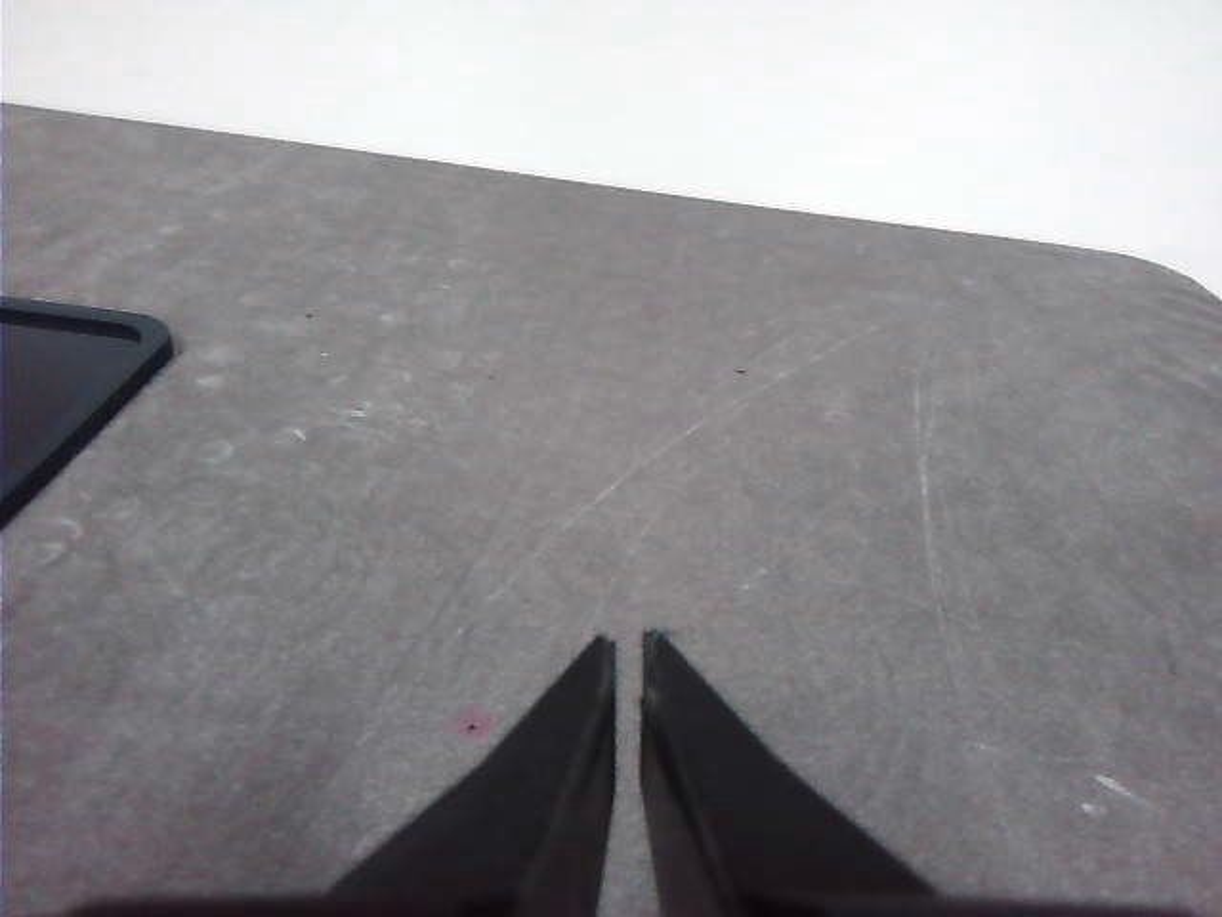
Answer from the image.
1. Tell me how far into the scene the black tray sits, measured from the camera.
Roughly 36.7 centimeters.
